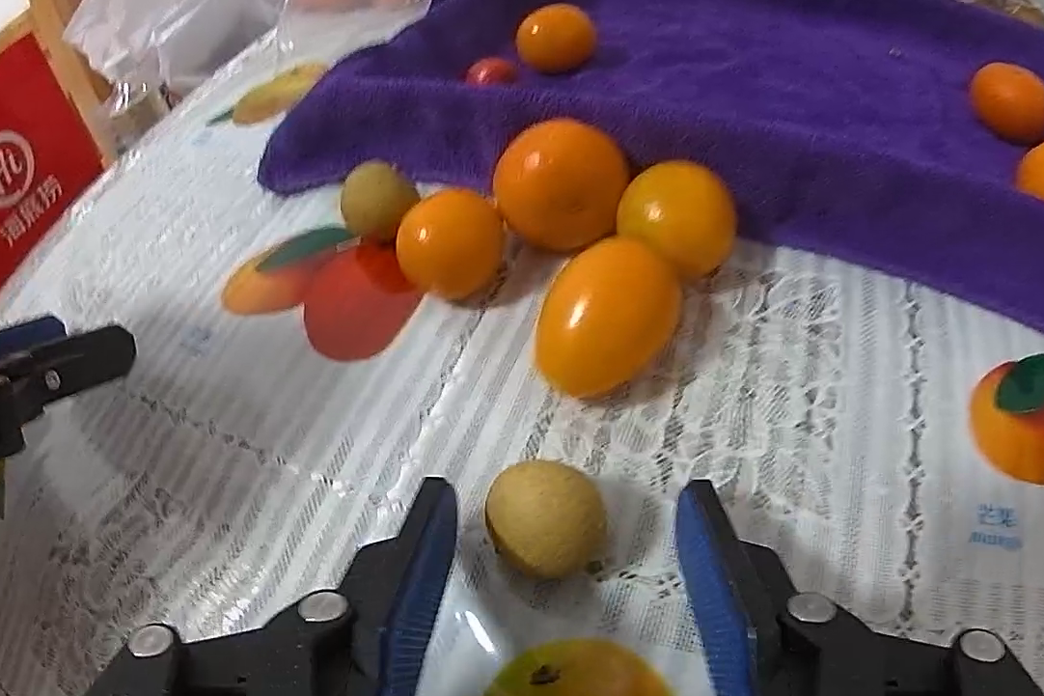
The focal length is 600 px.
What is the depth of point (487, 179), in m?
0.196
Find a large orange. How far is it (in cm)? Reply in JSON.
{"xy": [563, 175], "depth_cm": 15.8}
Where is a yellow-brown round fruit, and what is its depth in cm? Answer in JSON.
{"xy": [546, 519], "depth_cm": 10.8}
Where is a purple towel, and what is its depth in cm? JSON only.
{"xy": [820, 88], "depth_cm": 22.7}
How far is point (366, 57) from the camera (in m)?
0.211
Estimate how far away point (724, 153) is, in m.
0.161
